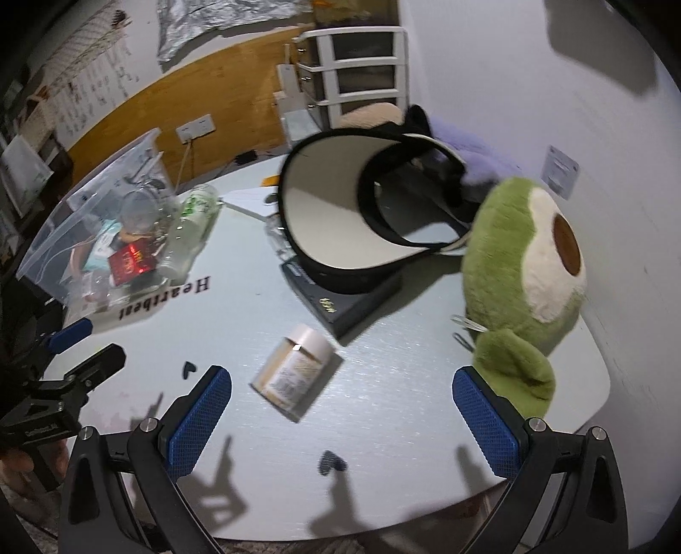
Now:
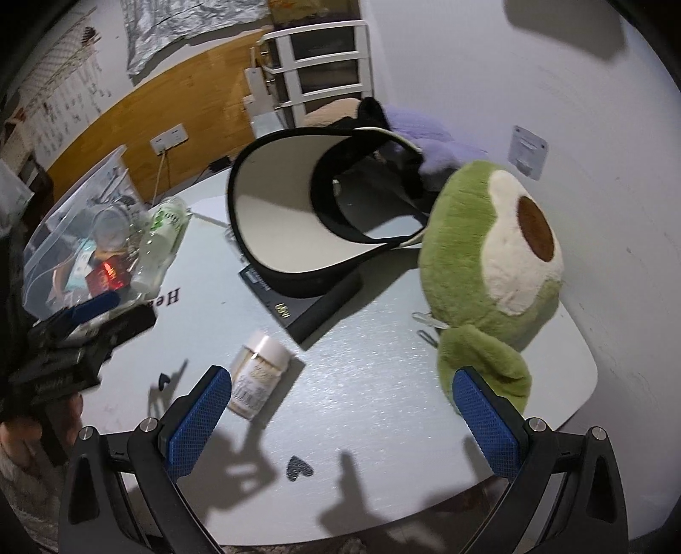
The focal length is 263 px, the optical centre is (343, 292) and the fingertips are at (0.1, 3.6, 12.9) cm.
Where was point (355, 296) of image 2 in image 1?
[394, 296]
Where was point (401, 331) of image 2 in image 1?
[438, 332]
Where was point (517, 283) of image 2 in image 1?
[551, 294]
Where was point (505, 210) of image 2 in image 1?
[542, 226]
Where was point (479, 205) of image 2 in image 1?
[520, 219]
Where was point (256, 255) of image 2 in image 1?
[304, 249]
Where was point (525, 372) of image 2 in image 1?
[550, 376]
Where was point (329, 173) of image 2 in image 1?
[375, 175]
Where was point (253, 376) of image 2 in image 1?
[296, 368]
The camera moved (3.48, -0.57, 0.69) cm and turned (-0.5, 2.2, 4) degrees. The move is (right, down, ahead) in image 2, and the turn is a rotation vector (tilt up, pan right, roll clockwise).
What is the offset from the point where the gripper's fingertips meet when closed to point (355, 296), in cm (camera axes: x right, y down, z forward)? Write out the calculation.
Same point in image 1: (394, 296)
Lens distortion: small
Corrected for the turn = (394, 296) rotated by (0.5, -2.2, -4) degrees = (384, 290)
Parallax in x = 384 - 355 = 29 px
Pixels from centre = 384 - 343 = 41 px
Depth = (focal length * move right - pixels from centre * move ahead) / parallax = (263 * 3.48 - 41 * 0.69) / 29 = (915.24 - 28.29) / 29 = 886.95 / 29 = 30.6 cm
Right of the camera = (x - centre x) * depth / focal length = (355 - 343) * 30.6 / 263 = 1.4 cm
Down from the camera = (y - centre y) * depth / focal length = (296 - 292) * 30.6 / 263 = 0.5 cm
Offset = (right, down, depth) - fingertips = (1.4, 0.5, 30.6) - (0.1, 3.6, 12.9) = (1.3, -3.1, 17.7) cm
Between the fingers? no
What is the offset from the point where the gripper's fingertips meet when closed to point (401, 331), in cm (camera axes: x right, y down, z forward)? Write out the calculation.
Same point in image 1: (438, 332)
Lens distortion: too large to triangulate
Estimated depth ≈ 27.4 cm
Right of the camera ≈ 6.2 cm
Down from the camera ≈ 4.1 cm
Offset = (right, down, depth) - fingertips = (6.2, 4.1, 27.4) - (0.1, 3.6, 12.9) = (6.1, 0.5, 14.5) cm
Between the fingers? no
